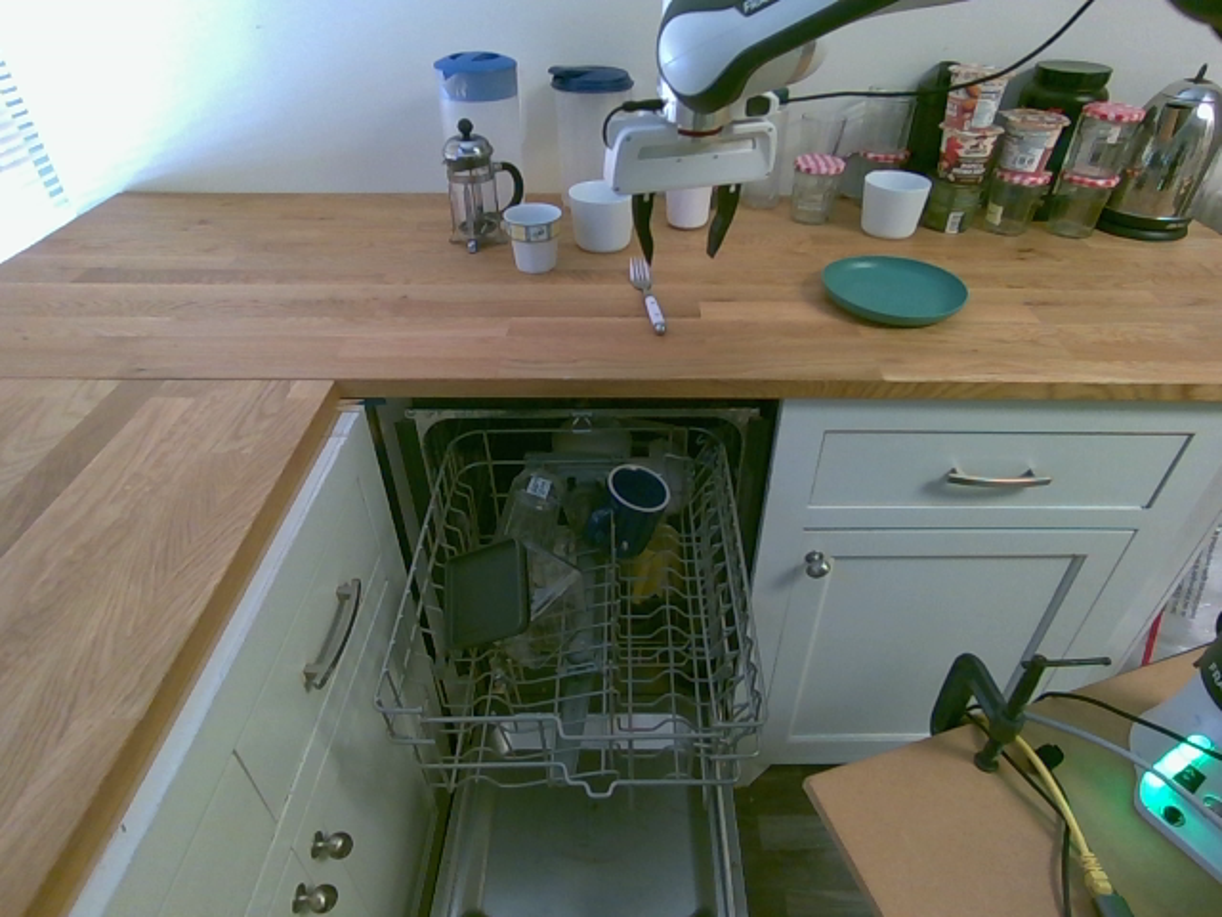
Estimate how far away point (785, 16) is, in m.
0.591
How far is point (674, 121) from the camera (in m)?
0.808
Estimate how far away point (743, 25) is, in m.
0.614
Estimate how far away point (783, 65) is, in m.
0.688
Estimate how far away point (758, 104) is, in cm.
81.7
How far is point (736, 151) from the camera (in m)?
0.863
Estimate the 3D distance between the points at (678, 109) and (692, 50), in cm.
15.3
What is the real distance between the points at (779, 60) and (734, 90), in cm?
5.8
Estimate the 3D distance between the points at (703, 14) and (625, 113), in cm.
19.0
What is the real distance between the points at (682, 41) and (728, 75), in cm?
4.9
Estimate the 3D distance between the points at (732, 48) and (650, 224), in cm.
28.3
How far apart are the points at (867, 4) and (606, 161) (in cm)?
35.2
